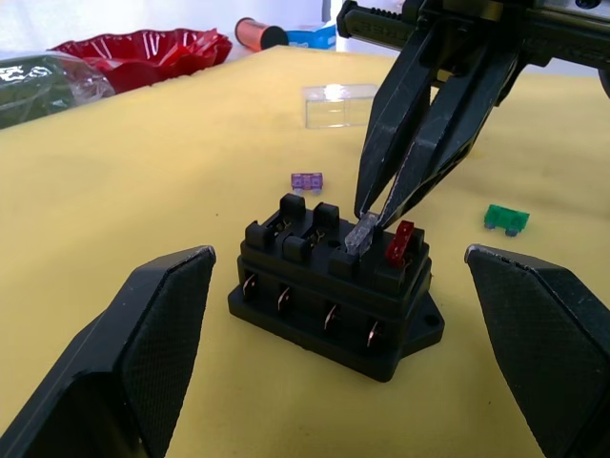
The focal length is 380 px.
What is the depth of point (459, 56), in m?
0.132
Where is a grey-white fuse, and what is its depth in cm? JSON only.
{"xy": [361, 234], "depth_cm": 13.0}
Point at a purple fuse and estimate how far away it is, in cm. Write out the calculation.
Location: (307, 180)
Endpoints: (291, 183), (322, 183)
Apparent size = 322 − 291 = 31 px
Physical size ≈ 1.9 cm
Distance from the camera = focal length × physical size / apparent size = 380 × 1.9 / 31 = 23.3 cm
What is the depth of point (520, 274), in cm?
7.8
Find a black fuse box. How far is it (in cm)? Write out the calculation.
Location: (329, 291)
Endpoints: (237, 260), (441, 316)
Apparent size = √((441 − 237)² + (316 − 260)²) = 212 px
Physical size ≈ 7.7 cm
Distance from the camera = focal length × physical size / apparent size = 380 × 7.7 / 212 = 13.8 cm
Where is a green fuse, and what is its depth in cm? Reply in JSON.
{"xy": [505, 218], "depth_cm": 18.5}
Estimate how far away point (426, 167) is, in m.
0.125
